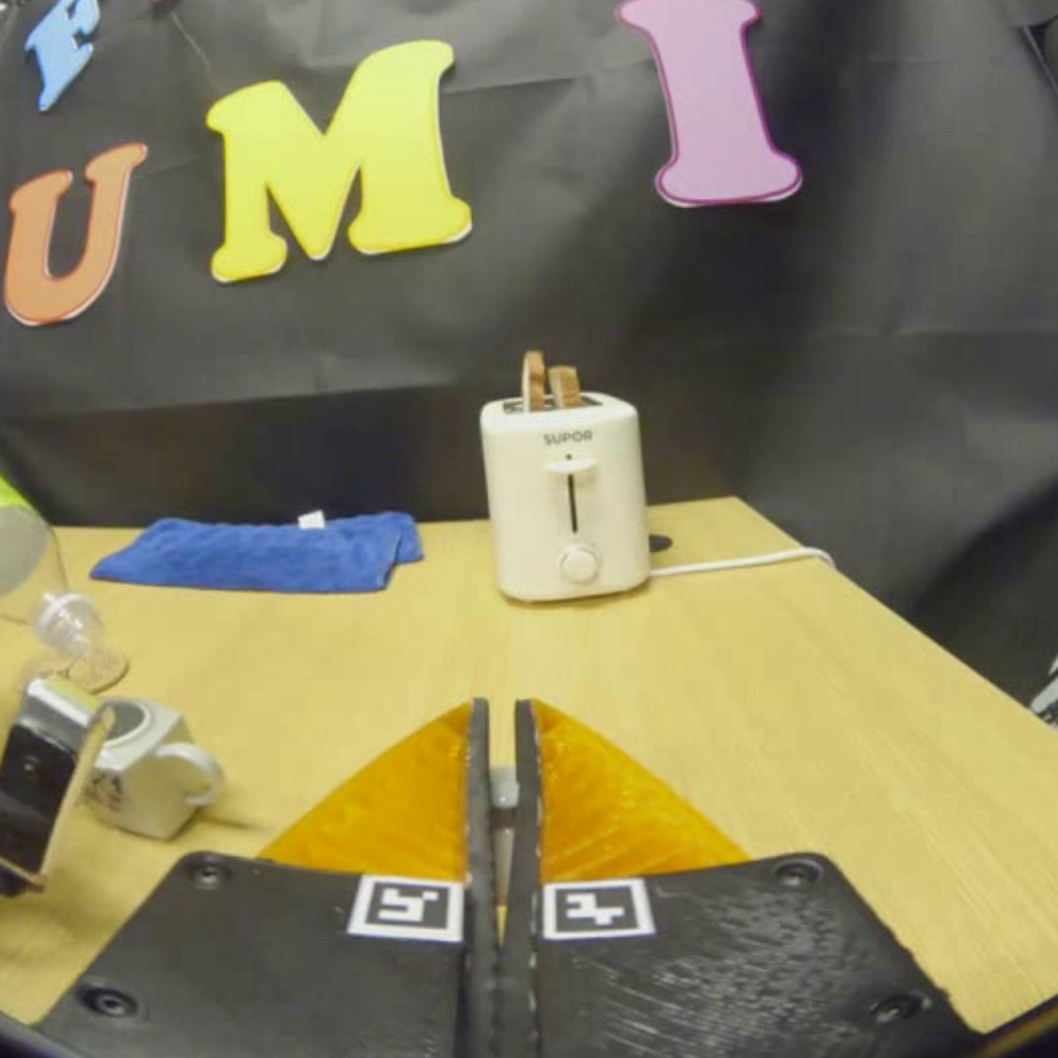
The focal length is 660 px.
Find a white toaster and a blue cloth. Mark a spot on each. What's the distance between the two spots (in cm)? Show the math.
White toaster: at (563, 450), depth ≈ 49.9 cm
Blue cloth: at (188, 555), depth ≈ 67.9 cm
Gap across the image ≈ 41.4 cm
Depth gap = 67.9 − 49.9 = 18.0 cm
Distance = √(gap across the image² + depth gap²) = √(41.4² + 18.0²) = 45.1 cm
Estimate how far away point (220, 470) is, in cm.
86.4
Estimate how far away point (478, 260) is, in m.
0.725
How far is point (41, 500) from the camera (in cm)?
95.1
